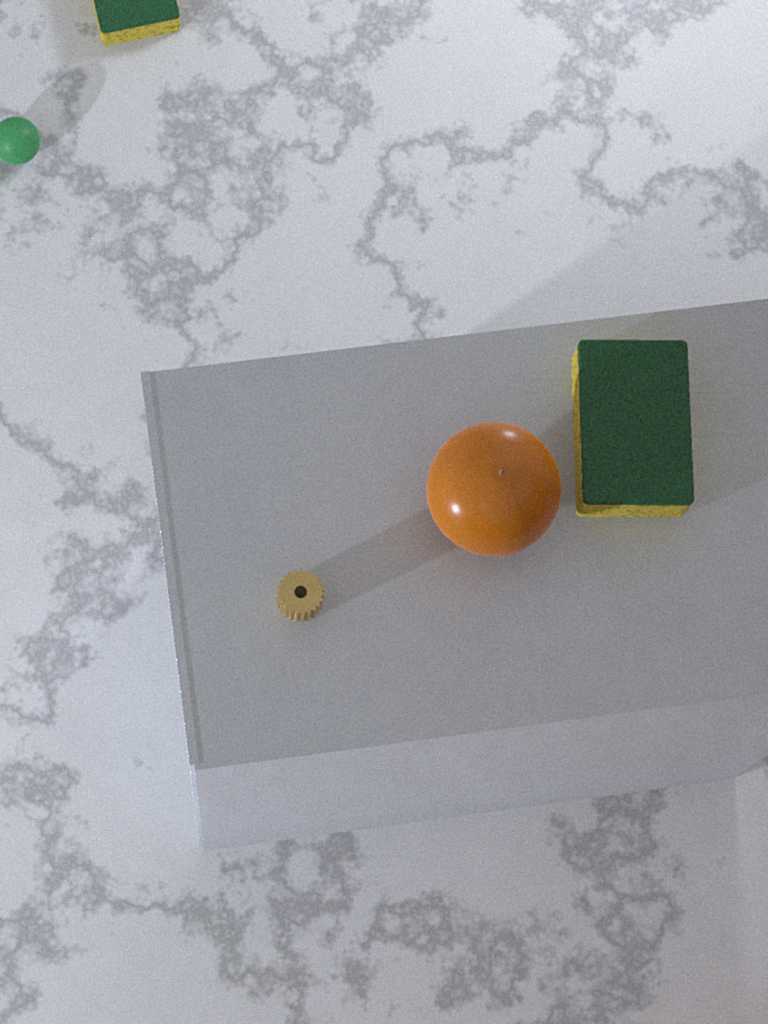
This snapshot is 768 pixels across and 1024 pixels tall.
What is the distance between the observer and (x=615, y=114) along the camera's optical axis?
6.790ft

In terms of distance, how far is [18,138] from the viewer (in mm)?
1990

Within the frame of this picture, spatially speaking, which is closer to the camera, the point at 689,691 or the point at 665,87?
the point at 689,691

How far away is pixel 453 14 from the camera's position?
82.02 inches

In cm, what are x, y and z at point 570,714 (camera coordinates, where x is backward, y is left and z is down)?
(-148.2, -11.4, 12.4)

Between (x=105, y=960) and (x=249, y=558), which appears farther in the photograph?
(x=105, y=960)

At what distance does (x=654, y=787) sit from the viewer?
1.916 m

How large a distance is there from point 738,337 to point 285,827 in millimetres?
535

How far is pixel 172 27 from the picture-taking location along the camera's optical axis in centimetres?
205.1

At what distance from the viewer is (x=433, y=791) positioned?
1.733m

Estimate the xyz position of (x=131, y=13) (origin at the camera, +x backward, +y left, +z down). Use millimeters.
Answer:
(-2031, 212, -419)

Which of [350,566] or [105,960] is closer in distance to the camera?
[350,566]

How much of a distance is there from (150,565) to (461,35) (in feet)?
1.758

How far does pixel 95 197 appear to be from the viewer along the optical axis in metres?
2.023

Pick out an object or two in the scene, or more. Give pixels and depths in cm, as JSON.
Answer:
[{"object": "ball", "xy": [18, 140], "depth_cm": 199.0}]

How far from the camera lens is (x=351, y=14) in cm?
207.7

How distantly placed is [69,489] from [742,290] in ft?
1.926

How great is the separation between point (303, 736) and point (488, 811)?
474 mm
